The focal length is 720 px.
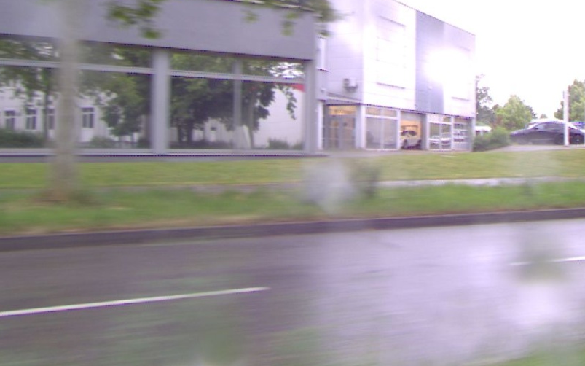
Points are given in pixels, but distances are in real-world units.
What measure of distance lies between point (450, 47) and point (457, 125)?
7.12 meters

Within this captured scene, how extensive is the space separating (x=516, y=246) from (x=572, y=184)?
6.23 m

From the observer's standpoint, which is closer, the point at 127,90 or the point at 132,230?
the point at 132,230

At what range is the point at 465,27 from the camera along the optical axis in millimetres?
63718

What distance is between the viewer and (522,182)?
13.2m

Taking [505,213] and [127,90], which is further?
[127,90]

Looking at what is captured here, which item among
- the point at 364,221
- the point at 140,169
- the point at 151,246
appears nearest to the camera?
the point at 151,246

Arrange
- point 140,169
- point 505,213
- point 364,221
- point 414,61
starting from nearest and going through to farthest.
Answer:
1. point 364,221
2. point 505,213
3. point 140,169
4. point 414,61

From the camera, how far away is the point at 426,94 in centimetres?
5665

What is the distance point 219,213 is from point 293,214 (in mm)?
1022

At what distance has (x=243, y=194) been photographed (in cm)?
1307

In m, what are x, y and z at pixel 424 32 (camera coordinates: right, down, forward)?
(10.57, -11.57, 55.95)

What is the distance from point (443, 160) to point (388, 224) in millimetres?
11157

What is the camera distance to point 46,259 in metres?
9.24

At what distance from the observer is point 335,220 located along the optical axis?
34.5 feet

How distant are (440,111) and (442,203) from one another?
57800mm

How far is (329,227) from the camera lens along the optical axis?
10.4m

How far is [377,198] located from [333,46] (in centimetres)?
3773

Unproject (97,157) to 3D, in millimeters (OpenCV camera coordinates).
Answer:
(-5198, -708, 20810)

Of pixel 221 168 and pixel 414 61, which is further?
pixel 414 61

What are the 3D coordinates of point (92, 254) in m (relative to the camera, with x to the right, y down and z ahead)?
(-2.38, 0.82, 9.35)

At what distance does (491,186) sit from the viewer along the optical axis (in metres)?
13.9

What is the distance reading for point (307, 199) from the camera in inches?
466
